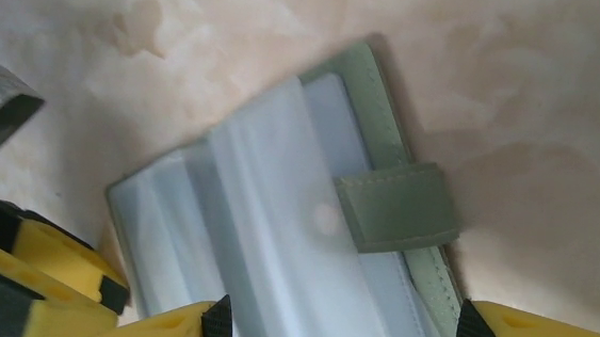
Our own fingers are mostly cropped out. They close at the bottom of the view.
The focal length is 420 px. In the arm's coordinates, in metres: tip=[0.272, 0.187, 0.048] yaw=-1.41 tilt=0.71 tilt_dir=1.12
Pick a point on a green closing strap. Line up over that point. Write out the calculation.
Green closing strap: at (396, 207)
Going straight down, the gripper lands at: (415, 275)
Gap right in the image: about 0.003 m
Gap up in the image: about 0.023 m
Image right, in the arm's axes = (cos(yaw), sin(yaw)) = (cos(-1.41), sin(-1.41)) = (0.160, -0.987)
Image up, in the arm's axes = (-sin(yaw), cos(yaw)) = (0.987, 0.160)
Move = gap right * image right + gap up * image up = 0.003 * (0.160, -0.987) + 0.023 * (0.987, 0.160) = (0.023, 0.001) m
New position = tip + move = (0.272, 0.187) + (0.023, 0.001) = (0.295, 0.188) m
Distance to move = sqrt(0.023^2 + 0.001^2) = 0.023 m
Lined up already (within 0.02 m)? 0.023 >= 0.02, so no
